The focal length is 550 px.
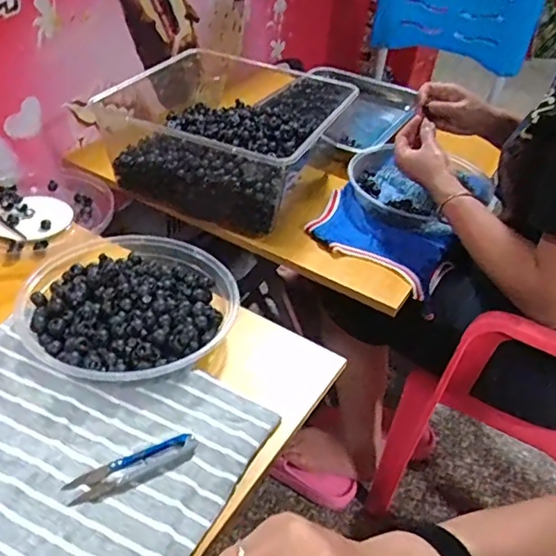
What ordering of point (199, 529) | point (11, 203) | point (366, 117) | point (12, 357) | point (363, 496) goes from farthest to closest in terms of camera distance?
point (366, 117) → point (363, 496) → point (11, 203) → point (12, 357) → point (199, 529)

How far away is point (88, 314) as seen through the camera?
1.683ft

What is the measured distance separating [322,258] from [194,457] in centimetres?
38.5

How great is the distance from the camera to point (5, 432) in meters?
0.45

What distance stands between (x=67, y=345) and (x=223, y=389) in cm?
14.4

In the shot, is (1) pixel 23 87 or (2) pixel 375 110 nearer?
(1) pixel 23 87

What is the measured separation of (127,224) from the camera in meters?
1.19

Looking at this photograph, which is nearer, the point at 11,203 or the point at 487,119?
the point at 11,203

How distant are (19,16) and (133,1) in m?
0.21

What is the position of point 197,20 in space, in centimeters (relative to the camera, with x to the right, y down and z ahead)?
(-15.6, -49.6, 106.6)

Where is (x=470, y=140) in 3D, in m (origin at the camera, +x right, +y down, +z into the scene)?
(0.306, -0.219, 0.882)

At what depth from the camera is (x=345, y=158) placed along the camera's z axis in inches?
37.70

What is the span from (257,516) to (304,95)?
2.664 feet

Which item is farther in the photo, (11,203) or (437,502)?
(437,502)

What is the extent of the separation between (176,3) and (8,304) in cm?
69.4

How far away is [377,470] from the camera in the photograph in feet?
3.32

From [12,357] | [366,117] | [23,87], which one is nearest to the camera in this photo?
[12,357]

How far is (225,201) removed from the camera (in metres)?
0.74

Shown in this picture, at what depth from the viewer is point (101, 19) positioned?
89.0 centimetres

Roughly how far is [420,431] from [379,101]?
698 millimetres

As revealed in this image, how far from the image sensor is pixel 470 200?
701 millimetres

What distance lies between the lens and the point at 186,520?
40.6 centimetres

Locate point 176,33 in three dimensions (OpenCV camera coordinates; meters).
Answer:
(-0.190, -0.460, 1.039)
